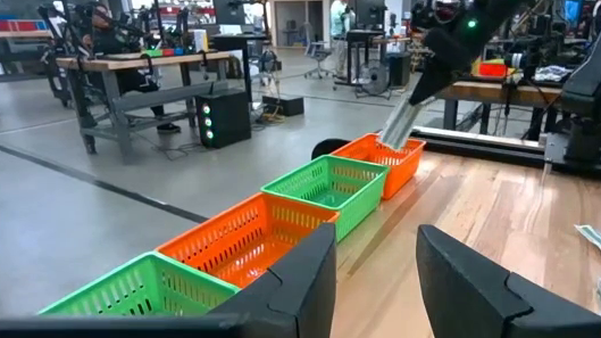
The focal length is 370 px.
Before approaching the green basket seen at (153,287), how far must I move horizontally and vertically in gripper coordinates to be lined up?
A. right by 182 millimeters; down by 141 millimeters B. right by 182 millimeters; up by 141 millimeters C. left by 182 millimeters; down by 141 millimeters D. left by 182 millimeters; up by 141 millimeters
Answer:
C. left by 182 millimeters; down by 141 millimeters
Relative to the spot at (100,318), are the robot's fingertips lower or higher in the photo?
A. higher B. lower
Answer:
A. higher
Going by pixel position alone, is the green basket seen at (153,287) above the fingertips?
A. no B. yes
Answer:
A. no
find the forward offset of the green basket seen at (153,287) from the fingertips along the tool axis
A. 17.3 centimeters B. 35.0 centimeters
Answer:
A. 17.3 centimeters
